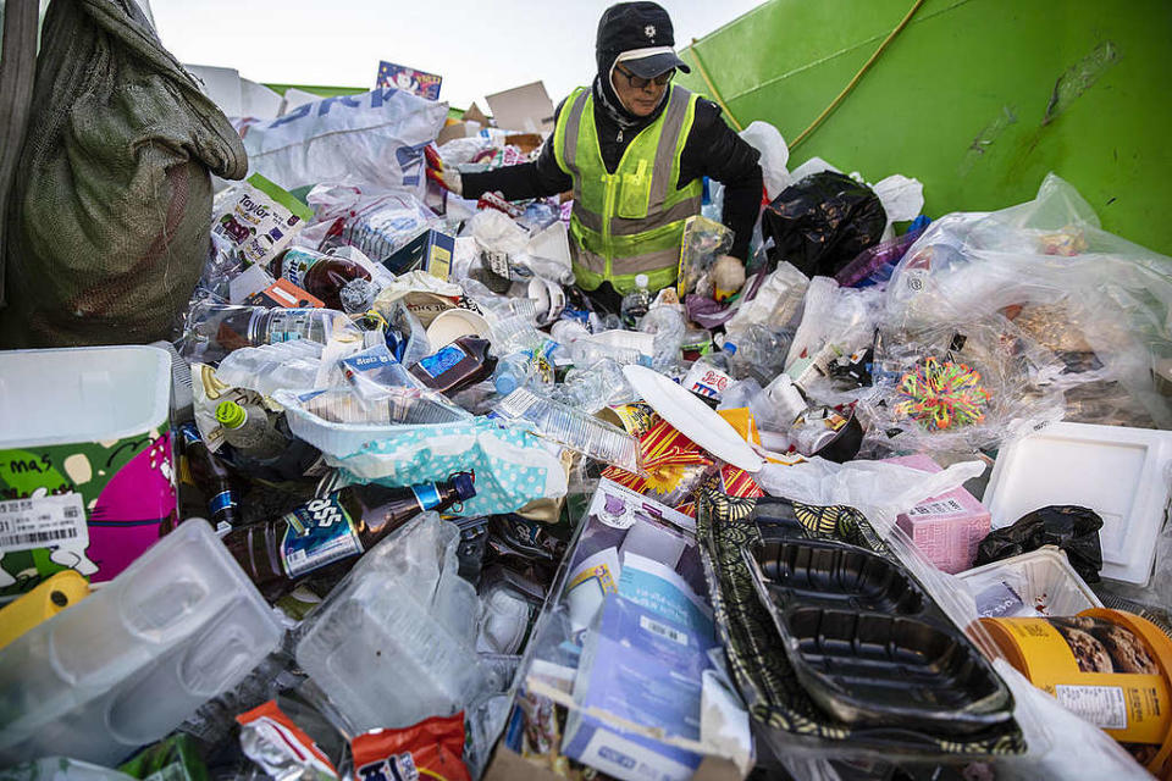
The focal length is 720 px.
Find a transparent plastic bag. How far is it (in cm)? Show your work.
Pixel: (960, 386)
Endpoints: (867, 395), (1052, 376)
Apparent size = √((1052 - 867)² + (395 - 376)²) = 186 px
Physical size ≈ 27.4 cm
Depth = focal length × physical size / apparent size = 720 × 27.4 / 186 = 106.1 cm
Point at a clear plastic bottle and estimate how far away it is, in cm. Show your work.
Pixel: (258, 328)
Endpoints: (184, 333), (353, 323)
Apparent size = √((353 - 184)² + (333 - 323)²) = 169 px
Physical size ≈ 24.6 cm
Depth = focal length × physical size / apparent size = 720 × 24.6 / 169 = 104.8 cm
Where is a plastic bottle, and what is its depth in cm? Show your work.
Pixel: (336, 529)
Endpoints: (241, 563), (473, 477)
Apparent size = √((473 - 241)² + (563 - 477)²) = 247 px
Physical size ≈ 26.1 cm
Depth = focal length × physical size / apparent size = 720 × 26.1 / 247 = 76.1 cm
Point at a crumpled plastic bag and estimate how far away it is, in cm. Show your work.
Pixel: (463, 449)
Endpoints: (326, 457), (565, 476)
Apparent size = √((565 - 326)² + (476 - 457)²) = 240 px
Physical size ≈ 27.3 cm
Depth = focal length × physical size / apparent size = 720 × 27.3 / 240 = 81.9 cm
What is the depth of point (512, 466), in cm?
82.7
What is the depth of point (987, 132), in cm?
144.9
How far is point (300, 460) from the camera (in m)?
0.847
